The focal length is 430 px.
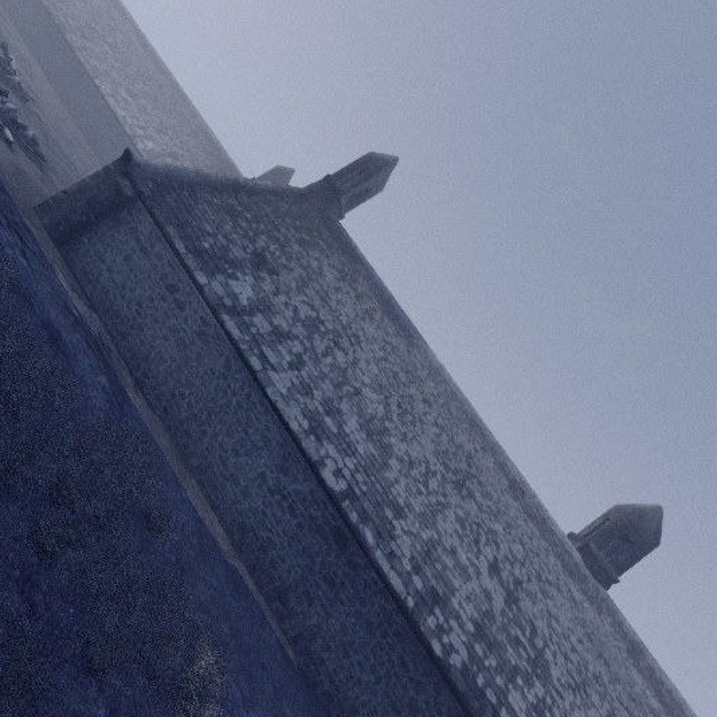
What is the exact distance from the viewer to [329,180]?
19.2 m

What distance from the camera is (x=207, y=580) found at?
8693mm

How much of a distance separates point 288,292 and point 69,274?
6.33 metres

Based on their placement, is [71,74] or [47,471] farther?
[71,74]

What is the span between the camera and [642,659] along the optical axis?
646 inches

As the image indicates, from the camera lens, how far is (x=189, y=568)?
27.4 ft

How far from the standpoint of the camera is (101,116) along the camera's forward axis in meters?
31.5

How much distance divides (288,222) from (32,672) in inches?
611

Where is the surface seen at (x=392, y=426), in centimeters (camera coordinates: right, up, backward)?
(109, -222, -1418)

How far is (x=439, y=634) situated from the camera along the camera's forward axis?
1089 centimetres

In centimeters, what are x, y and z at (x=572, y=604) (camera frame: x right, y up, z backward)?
(759, -876, -1557)

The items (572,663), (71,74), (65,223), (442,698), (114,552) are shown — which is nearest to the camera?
(114,552)

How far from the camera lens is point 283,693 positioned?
29.0 feet

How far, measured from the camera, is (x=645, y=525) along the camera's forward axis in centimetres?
1766

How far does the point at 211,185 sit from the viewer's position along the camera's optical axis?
15.0 metres

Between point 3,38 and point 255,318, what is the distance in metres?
28.3

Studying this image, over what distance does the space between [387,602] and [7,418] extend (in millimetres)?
9194

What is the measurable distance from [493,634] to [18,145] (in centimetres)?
2192

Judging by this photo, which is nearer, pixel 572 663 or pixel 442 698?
pixel 442 698

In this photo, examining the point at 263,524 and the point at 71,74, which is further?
the point at 71,74

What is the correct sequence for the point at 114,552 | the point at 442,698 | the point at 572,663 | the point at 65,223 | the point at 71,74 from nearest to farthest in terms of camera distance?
the point at 114,552
the point at 442,698
the point at 65,223
the point at 572,663
the point at 71,74

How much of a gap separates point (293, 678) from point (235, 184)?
15.3 meters

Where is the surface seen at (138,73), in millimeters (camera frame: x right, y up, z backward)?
(-19041, 24681, -36468)
